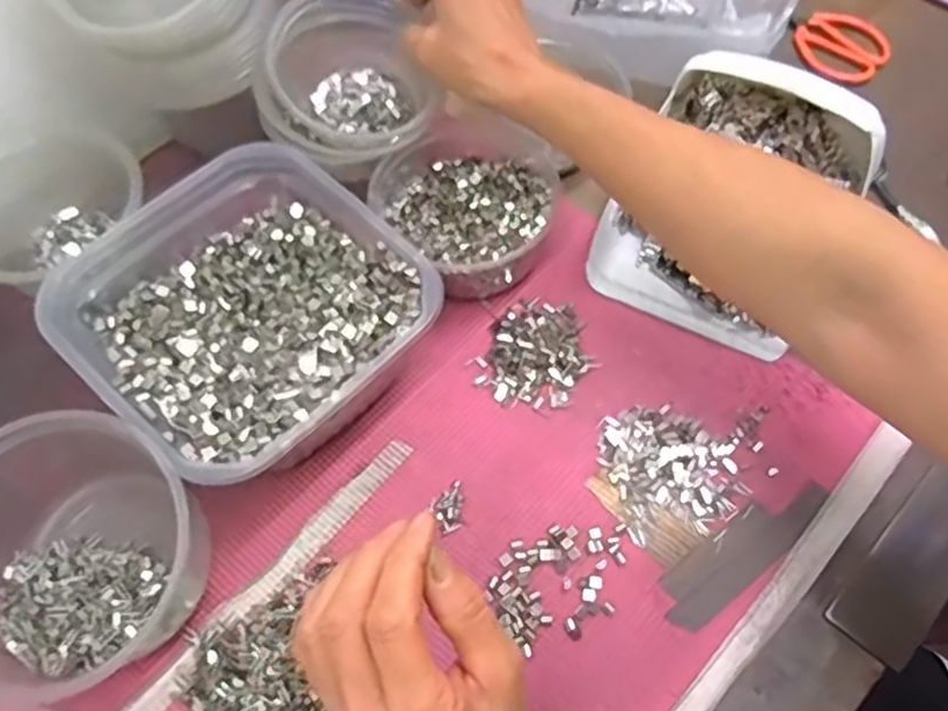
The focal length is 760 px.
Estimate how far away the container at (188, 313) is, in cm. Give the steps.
Edges: (116, 416), (345, 187)
Real size ≈ 19.0 cm
Size in pixels = √((345 − 116)² + (416 − 187)²) = 324 px
Depth = focal length × real size ÷ size in pixels = 760 × 19.0 ÷ 324 = 44.6 cm
